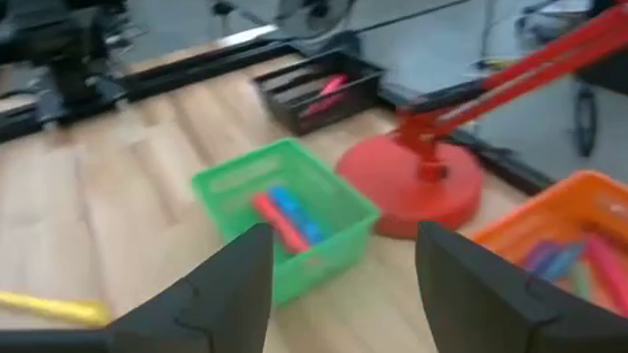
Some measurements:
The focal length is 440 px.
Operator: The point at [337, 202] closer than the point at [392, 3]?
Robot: Yes.
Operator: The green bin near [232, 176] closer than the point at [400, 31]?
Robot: Yes.
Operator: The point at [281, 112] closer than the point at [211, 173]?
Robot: No.
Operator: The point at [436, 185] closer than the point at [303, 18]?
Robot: Yes.
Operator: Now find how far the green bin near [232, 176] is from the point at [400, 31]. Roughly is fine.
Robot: 3.28 meters.
